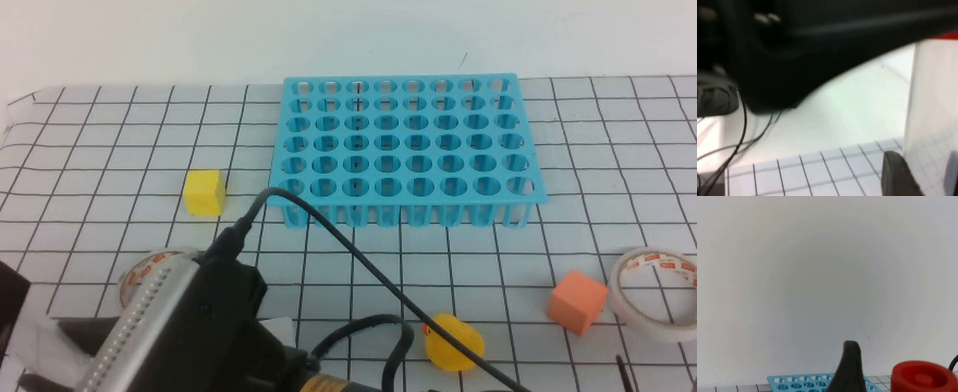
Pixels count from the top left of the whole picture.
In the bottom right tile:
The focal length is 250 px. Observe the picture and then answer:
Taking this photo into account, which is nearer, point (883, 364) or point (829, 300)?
point (829, 300)

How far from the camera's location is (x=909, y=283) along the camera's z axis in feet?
2.578

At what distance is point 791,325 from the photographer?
2.195ft

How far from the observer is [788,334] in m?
0.672

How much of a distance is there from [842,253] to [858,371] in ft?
1.998

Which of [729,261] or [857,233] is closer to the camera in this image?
[729,261]

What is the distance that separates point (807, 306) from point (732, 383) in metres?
0.277

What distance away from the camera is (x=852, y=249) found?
2.247 feet

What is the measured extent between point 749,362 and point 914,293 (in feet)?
1.761

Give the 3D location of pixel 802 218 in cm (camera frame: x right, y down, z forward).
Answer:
(-6.3, -19.3, 61.7)

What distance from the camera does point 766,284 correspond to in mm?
619

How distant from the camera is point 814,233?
2.089 ft

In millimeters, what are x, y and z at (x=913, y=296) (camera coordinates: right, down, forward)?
(275, -1, 804)

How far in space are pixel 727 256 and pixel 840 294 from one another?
1.006 ft

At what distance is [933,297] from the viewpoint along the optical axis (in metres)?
0.838

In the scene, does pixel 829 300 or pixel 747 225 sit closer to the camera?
pixel 747 225

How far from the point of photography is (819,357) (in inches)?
28.62
